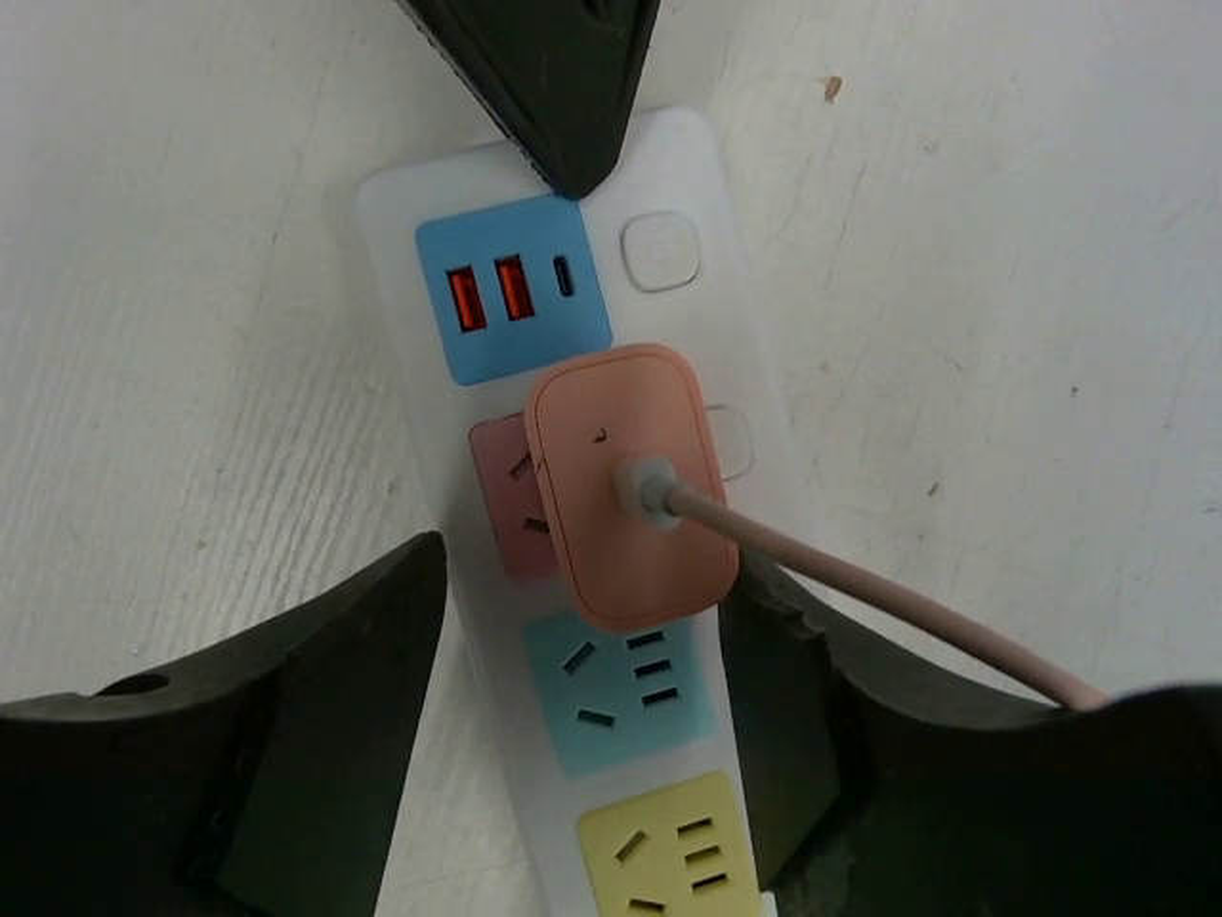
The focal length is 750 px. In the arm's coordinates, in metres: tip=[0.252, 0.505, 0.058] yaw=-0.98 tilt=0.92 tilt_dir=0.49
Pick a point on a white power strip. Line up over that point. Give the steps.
White power strip: at (659, 249)
Spot straight below the gripper: (579, 552)
Error right in the image ≈ 0.016 m
Error up in the image ≈ 0.062 m
Image right, in the arm's axes = (cos(yaw), sin(yaw)) = (cos(-0.98), sin(-0.98)) = (0.557, -0.830)
Image up, in the arm's axes = (-sin(yaw), cos(yaw)) = (0.830, 0.557)
Move = error right * image right + error up * image up = 0.016 * (0.557, -0.830) + 0.062 * (0.830, 0.557) = (0.060, 0.021) m
New position = tip + move = (0.252, 0.505) + (0.060, 0.021) = (0.312, 0.526) m
Length of the move = sqrt(0.060^2 + 0.021^2) = 0.064 m
Already lined up (within 0.02 m)? 0.064 >= 0.02, so no
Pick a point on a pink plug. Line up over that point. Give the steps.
Pink plug: at (631, 488)
Spot straight below the gripper: (579, 552)
Error right in the image ≈ 0.004 m
Error up in the image ≈ 0.013 m
Image right, in the arm's axes = (cos(yaw), sin(yaw)) = (cos(-0.98), sin(-0.98)) = (0.557, -0.830)
Image up, in the arm's axes = (-sin(yaw), cos(yaw)) = (0.830, 0.557)
Move = error right * image right + error up * image up = 0.004 * (0.557, -0.830) + 0.013 * (0.830, 0.557) = (0.013, 0.004) m
New position = tip + move = (0.252, 0.505) + (0.013, 0.004) = (0.265, 0.509) m
Length of the move = sqrt(0.013^2 + 0.004^2) = 0.014 m
Already lined up (within 0.02 m)? 0.014 < 0.02, so yes
